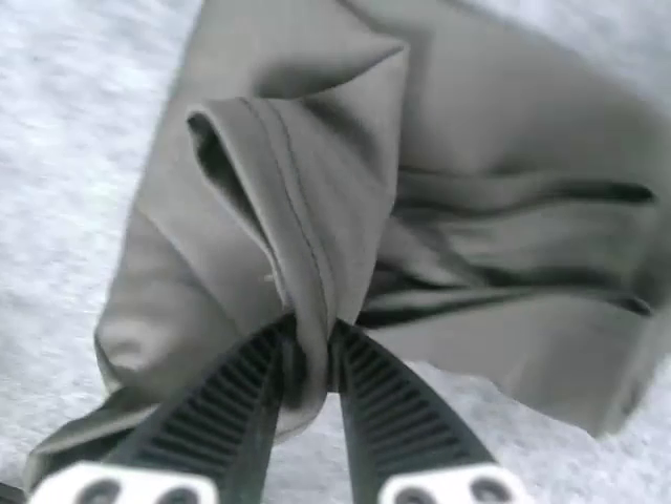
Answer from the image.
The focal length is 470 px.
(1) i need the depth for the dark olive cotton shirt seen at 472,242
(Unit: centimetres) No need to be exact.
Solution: Around 17 cm
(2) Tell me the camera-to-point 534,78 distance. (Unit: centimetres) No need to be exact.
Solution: Around 15 cm
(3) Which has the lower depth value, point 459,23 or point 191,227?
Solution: Point 459,23
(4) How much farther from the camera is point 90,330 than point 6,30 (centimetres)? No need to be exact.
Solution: Around 6 cm
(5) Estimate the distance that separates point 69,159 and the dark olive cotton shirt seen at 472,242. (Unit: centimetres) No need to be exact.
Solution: Around 15 cm
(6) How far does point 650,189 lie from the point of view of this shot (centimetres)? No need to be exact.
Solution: Around 16 cm
